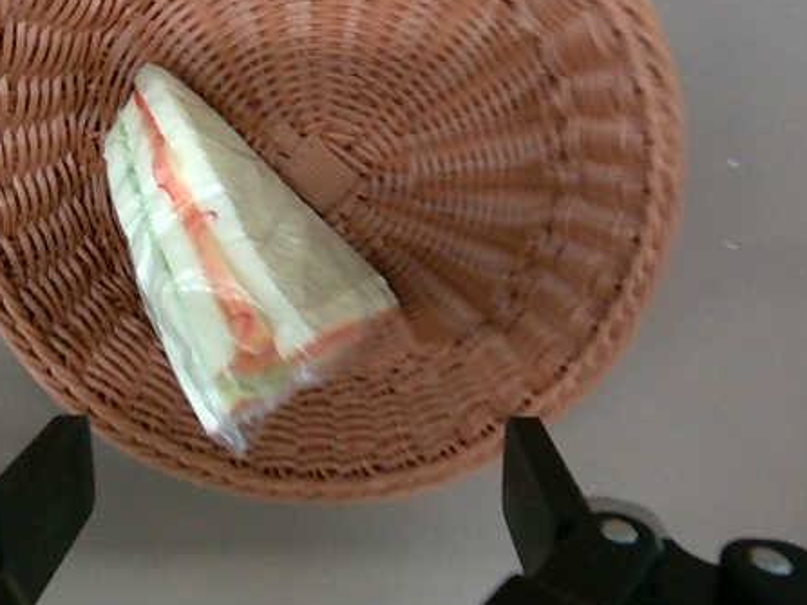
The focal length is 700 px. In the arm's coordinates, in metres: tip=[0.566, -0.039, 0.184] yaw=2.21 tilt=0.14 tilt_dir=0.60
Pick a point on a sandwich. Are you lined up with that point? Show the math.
Sandwich: pixel (246, 256)
Going straight down, the gripper lands at: (321, 271)
Offset right in the picture ≈ -0.024 m
Offset up in the picture ≈ 0.011 m
Picture right, in the arm's axes = (cos(yaw), sin(yaw)) = (cos(2.21), sin(2.21)) = (-0.597, 0.803)
Picture up, in the arm's axes = (-sin(yaw), cos(yaw)) = (-0.803, -0.597)
Move = offset right * picture right + offset up * picture up = -0.024 * (-0.597, 0.803) + 0.011 * (-0.803, -0.597) = (0.005, -0.026) m
Target = tip + move = (0.566, -0.039) + (0.005, -0.026) = (0.571, -0.065) m
Length of the move = sqrt(0.005^2 + (-0.026)^2) = 0.026 m
Lined up (within 0.02 m)? 0.026 >= 0.02, so no
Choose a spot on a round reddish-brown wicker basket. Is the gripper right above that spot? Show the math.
Round reddish-brown wicker basket: pixel (532, 29)
Going straight down, the gripper lands at: (321, 271)
Offset right in the picture ≈ 0.088 m
Offset up in the picture ≈ 0.078 m
Picture right, in the arm's axes = (cos(yaw), sin(yaw)) = (cos(2.21), sin(2.21)) = (-0.597, 0.803)
Picture up, in the arm's axes = (-sin(yaw), cos(yaw)) = (-0.803, -0.597)
Move = offset right * picture right + offset up * picture up = 0.088 * (-0.597, 0.803) + 0.078 * (-0.803, -0.597) = (-0.115, 0.024) m
Target = tip + move = (0.566, -0.039) + (-0.115, 0.024) = (0.451, -0.015) m
Length of the move = sqrt((-0.115)^2 + 0.024^2) = 0.117 m
Lined up (within 0.02 m)? 0.117 >= 0.02, so no
